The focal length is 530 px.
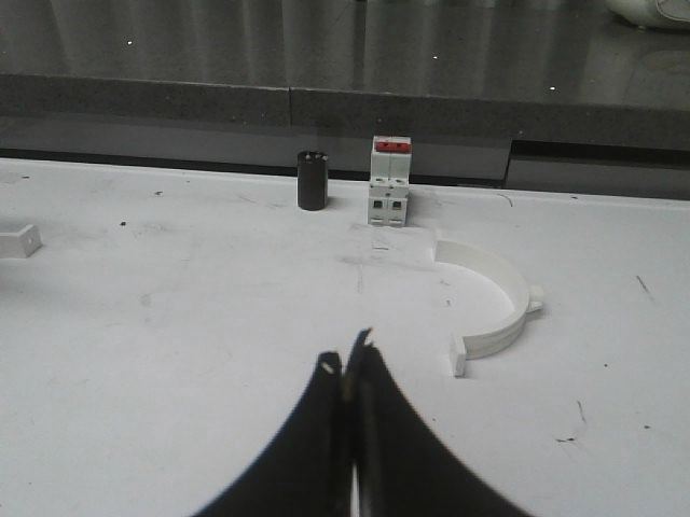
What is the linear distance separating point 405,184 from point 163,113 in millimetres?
262

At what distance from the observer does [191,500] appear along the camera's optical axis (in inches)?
10.33

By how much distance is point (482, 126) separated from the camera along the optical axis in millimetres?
521

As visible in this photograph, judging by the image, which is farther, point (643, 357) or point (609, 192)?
point (609, 192)

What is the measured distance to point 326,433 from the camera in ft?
0.265

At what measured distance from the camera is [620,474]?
0.918ft

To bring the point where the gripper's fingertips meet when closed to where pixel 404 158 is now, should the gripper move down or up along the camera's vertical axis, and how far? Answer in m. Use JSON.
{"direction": "up", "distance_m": 0.109}

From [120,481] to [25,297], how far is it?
188 mm

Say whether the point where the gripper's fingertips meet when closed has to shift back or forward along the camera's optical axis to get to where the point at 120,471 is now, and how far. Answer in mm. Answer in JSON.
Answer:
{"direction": "forward", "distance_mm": 158}

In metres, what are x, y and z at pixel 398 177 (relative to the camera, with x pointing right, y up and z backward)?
(0.051, 0.062, -0.479)

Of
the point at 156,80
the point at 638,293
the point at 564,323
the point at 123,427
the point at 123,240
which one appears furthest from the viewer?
the point at 156,80

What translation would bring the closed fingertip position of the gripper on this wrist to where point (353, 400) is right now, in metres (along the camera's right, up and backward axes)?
(-0.001, 0.005, 0.024)

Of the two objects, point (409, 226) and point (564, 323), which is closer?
point (564, 323)

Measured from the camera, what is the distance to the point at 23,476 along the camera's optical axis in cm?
27.0

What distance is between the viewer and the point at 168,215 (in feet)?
1.634

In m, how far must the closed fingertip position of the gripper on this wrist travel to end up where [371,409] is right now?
0.030

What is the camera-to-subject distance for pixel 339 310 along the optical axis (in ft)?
1.276

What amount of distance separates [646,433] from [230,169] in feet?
1.505

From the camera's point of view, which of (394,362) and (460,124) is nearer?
(394,362)

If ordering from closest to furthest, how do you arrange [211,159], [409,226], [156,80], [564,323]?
[564,323] → [409,226] → [156,80] → [211,159]

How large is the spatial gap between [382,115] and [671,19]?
0.579 metres

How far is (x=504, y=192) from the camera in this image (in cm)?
55.7

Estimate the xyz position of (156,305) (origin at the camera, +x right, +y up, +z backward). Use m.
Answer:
(-0.135, -0.043, -0.388)

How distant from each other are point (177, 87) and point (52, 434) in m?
0.351

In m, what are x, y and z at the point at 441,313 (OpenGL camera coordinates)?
(0.073, -0.050, -0.389)

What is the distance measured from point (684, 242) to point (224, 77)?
465 mm

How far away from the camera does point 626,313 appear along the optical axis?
0.395 metres
